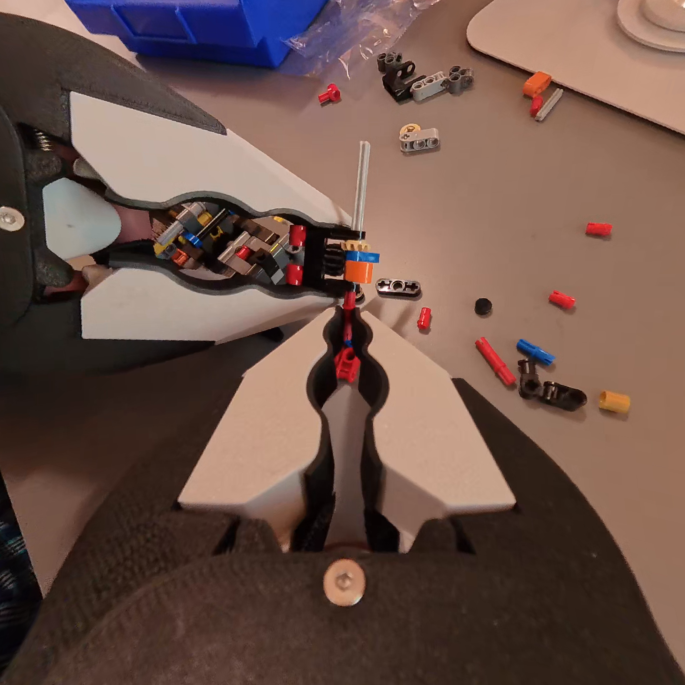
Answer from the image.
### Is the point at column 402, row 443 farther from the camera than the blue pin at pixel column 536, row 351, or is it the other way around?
The blue pin at pixel column 536, row 351.

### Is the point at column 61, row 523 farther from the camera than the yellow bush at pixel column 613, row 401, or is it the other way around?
The point at column 61, row 523.

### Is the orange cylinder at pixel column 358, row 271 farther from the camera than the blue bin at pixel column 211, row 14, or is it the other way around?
The blue bin.

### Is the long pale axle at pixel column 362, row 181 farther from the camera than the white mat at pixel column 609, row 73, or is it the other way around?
The white mat.

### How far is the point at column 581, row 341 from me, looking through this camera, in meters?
0.151 m.

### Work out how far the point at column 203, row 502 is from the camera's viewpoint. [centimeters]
6.4 cm.

